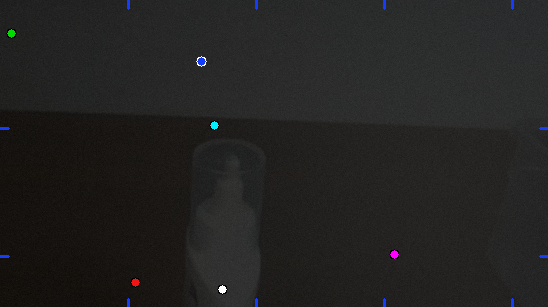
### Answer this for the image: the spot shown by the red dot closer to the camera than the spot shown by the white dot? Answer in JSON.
{"value": false}

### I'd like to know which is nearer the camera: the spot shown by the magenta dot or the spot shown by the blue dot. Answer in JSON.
{"value": "spot shown by the magenta dot"}

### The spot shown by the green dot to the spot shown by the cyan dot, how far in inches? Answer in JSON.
{"value_in": 9}

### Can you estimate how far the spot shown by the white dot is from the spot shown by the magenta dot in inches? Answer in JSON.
{"value_in": 9}

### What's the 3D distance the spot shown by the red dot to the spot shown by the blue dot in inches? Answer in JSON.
{"value_in": 11}

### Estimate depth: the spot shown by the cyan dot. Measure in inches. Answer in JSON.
{"value_in": 24}

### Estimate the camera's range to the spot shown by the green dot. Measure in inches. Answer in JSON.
{"value_in": 22}

